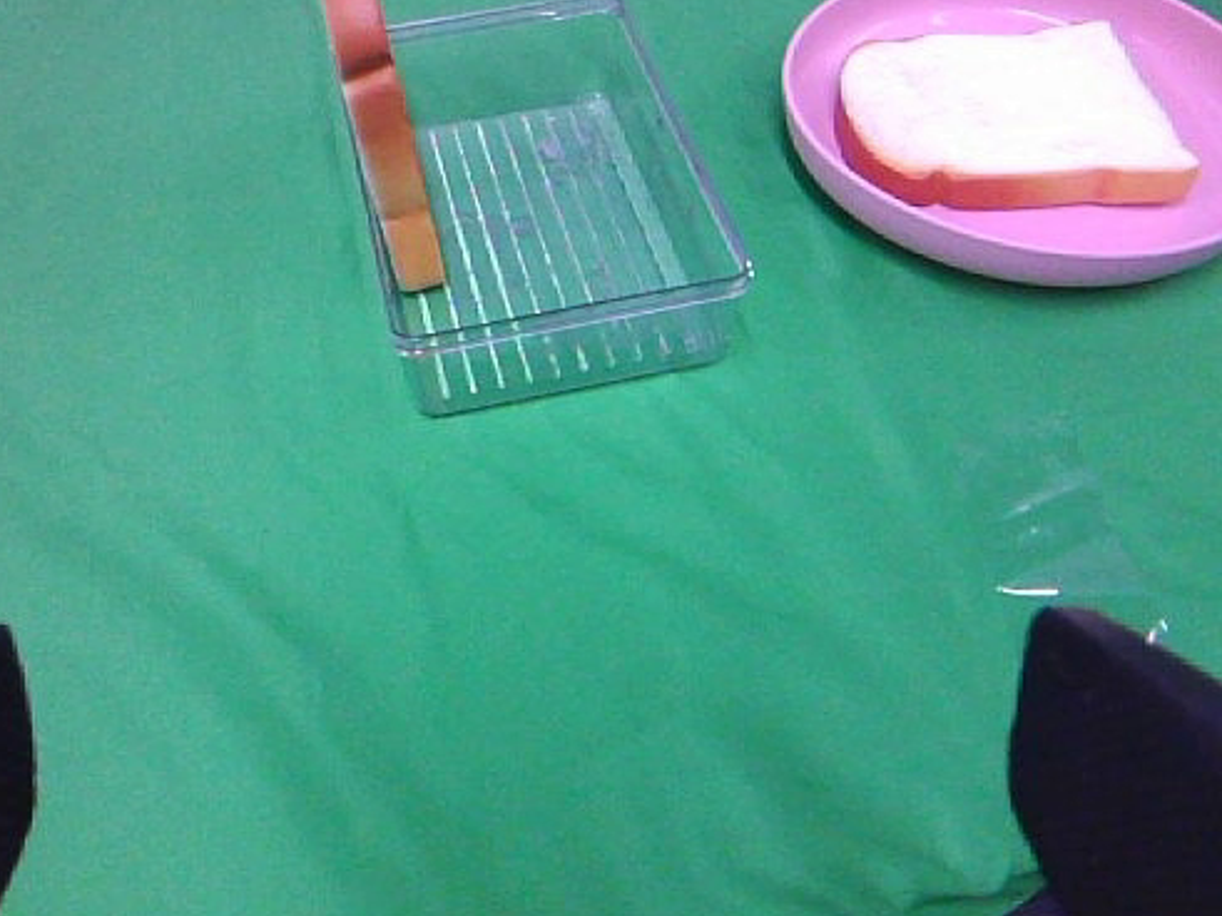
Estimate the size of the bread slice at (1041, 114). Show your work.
Real size ≈ 13.4 cm
Edges: (837, 121), (1162, 110)
Size in the image = √((1162 - 837)² + (121 - 110)²) = 325 px
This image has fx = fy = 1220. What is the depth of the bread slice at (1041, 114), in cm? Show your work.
Distance = focal length · real size / size in the image = 1220 · 13.4 / 325 = 50.3 cm
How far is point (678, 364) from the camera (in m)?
0.468
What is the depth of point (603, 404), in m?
0.462
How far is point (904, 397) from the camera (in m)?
0.461
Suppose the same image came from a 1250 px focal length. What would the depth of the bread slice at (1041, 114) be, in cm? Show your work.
Distance = focal length · real size / size in the image = 1250 · 13.4 / 325 = 51.5 cm
